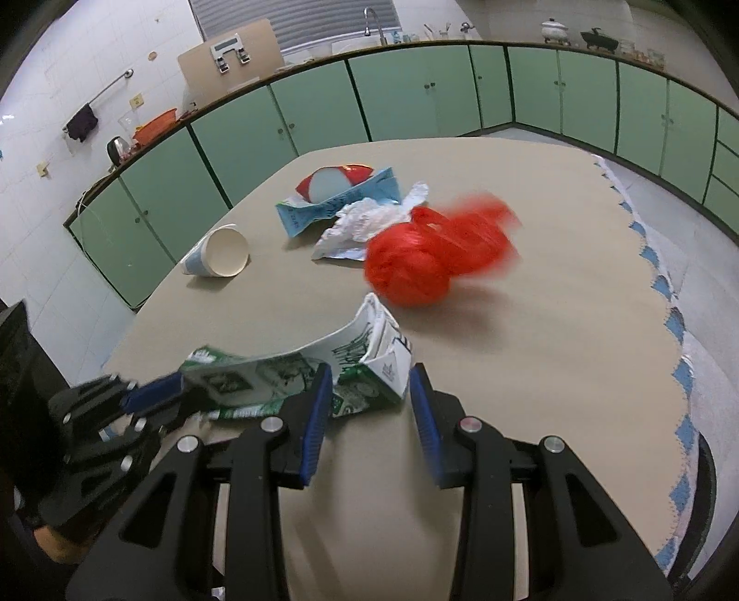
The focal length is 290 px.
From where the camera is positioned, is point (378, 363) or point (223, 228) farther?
point (223, 228)

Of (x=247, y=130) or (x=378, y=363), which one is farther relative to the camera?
(x=247, y=130)

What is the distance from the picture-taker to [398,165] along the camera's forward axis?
35.6 cm

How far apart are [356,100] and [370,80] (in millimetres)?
149

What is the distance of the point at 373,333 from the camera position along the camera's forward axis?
0.138 meters

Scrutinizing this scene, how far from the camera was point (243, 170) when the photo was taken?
124.0 centimetres

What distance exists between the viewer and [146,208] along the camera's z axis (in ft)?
3.452

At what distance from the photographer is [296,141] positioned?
1.281 m

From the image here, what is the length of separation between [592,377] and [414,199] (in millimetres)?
206

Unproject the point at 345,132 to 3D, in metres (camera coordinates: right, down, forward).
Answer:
(-0.142, -0.936, 1.364)

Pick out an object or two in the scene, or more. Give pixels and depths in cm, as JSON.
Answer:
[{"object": "carton", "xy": [258, 375], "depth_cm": 13.9}, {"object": "red plastic bag", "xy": [415, 268], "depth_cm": 14.9}]

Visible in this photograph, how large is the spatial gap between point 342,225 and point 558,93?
219.3cm

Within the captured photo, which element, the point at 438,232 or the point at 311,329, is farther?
the point at 311,329

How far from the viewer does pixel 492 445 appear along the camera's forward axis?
0.221 ft

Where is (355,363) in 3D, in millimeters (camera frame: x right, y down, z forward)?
(-8, 30, 136)

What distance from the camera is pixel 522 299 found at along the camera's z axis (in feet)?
0.538

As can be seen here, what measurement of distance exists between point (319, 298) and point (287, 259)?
0.076 m

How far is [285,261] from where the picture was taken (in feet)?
0.859
